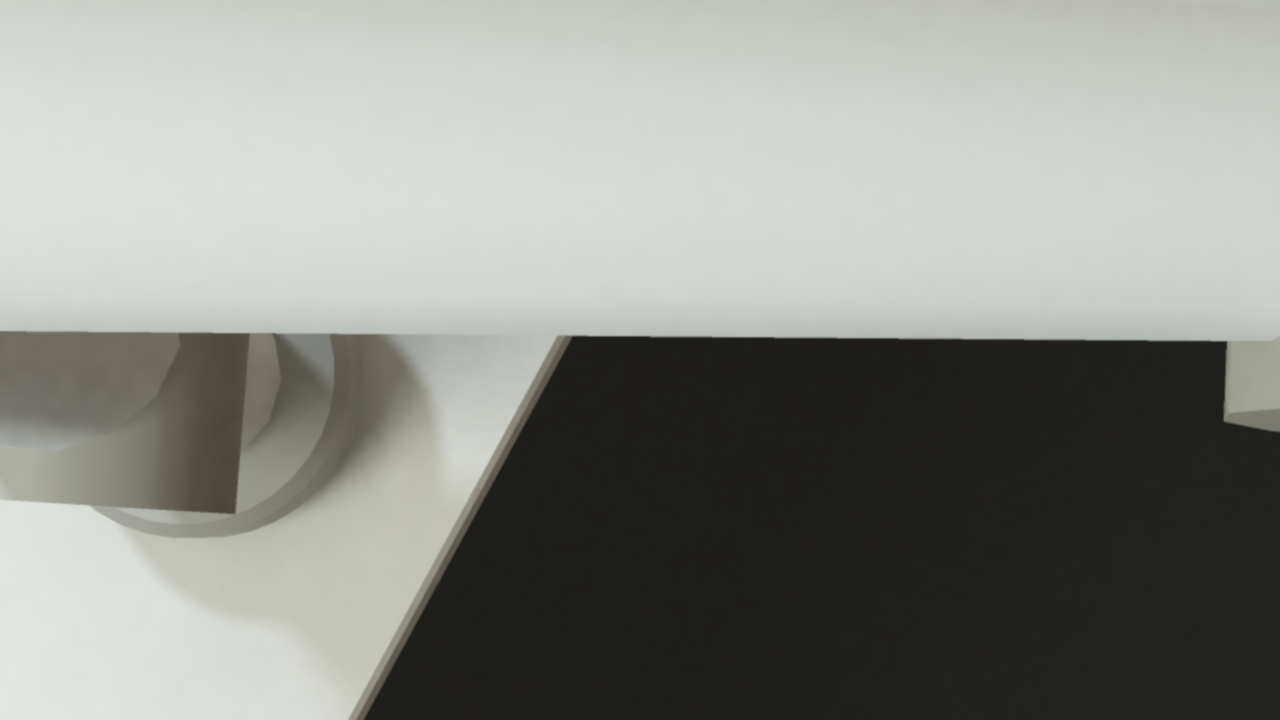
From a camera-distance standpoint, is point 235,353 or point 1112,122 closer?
point 1112,122

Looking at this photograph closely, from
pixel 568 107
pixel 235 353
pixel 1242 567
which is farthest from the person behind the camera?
pixel 1242 567

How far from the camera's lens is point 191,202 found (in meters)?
0.20

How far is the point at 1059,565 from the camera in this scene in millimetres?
1416

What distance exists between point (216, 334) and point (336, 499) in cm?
14.8

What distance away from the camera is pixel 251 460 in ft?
1.92

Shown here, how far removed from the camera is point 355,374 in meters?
0.60

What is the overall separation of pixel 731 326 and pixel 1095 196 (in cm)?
4.2

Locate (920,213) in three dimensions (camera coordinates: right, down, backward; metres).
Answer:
(0.030, -0.016, -0.217)

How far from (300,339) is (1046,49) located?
39.8 cm

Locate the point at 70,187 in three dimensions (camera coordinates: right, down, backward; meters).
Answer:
(-0.055, -0.017, -0.197)

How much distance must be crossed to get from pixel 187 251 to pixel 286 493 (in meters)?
0.39

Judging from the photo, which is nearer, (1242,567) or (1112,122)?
(1112,122)

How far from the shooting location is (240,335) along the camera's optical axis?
49.0 centimetres

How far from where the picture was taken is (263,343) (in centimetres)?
56.8

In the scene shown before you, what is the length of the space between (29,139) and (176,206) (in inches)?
0.60

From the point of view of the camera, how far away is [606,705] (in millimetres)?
1408

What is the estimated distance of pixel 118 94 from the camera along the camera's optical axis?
195 millimetres

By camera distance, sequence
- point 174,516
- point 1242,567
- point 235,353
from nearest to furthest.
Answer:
point 235,353, point 174,516, point 1242,567

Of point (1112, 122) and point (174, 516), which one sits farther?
point (174, 516)

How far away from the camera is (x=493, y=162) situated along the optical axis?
0.20 m

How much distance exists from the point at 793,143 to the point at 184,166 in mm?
62

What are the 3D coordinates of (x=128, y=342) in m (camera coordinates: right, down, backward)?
(-0.110, -0.004, -0.440)
